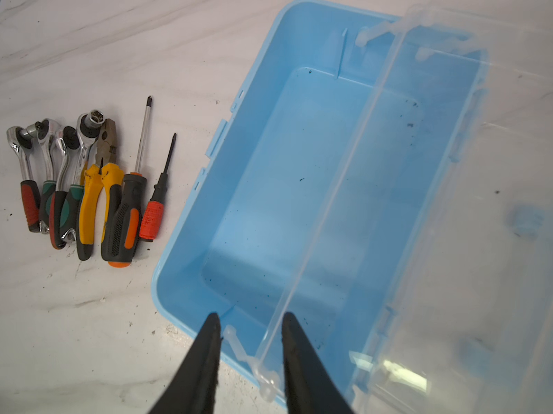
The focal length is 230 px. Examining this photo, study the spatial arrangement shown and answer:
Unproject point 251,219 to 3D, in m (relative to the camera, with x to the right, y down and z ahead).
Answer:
(-0.028, 0.012, 0.240)

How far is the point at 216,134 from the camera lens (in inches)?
7.22

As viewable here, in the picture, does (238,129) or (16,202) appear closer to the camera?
(238,129)

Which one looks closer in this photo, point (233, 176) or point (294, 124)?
point (233, 176)

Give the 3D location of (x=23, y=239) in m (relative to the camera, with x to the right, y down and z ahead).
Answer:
(-0.344, 0.042, 0.277)

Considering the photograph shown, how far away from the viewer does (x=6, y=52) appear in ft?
1.090

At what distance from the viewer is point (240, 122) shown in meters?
0.196

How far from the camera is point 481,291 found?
0.214 metres

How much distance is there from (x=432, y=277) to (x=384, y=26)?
0.650 feet

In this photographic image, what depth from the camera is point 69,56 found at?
0.311 m

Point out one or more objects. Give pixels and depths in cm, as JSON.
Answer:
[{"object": "blue tool box", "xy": [184, 222], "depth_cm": 17.8}]

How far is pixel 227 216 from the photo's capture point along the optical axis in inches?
9.58

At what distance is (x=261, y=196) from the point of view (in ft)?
0.795

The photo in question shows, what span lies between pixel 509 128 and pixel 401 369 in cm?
21.7

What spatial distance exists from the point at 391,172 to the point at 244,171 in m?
0.143

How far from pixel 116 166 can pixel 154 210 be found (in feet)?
0.267

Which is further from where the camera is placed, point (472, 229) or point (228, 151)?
point (472, 229)

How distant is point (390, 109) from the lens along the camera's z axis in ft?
0.790
